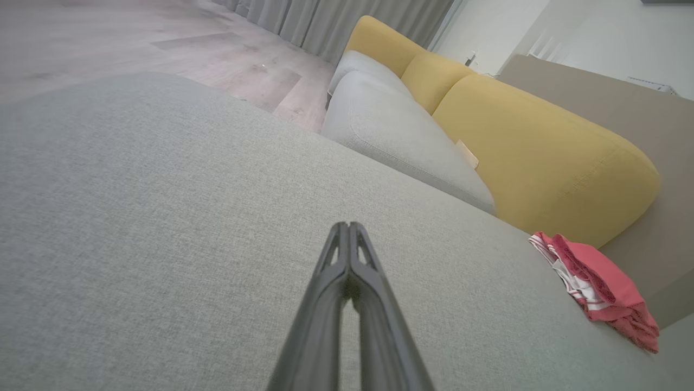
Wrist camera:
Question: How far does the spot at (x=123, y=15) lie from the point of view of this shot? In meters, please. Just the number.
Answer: 1.489

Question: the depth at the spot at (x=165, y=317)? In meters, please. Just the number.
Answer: 0.161

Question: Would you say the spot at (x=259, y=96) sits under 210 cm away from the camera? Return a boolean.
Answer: true

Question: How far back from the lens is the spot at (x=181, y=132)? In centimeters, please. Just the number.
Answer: 29.3

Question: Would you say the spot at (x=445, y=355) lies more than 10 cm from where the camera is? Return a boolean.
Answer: true

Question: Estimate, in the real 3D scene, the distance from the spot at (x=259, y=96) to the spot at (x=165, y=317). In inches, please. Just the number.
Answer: 61.1

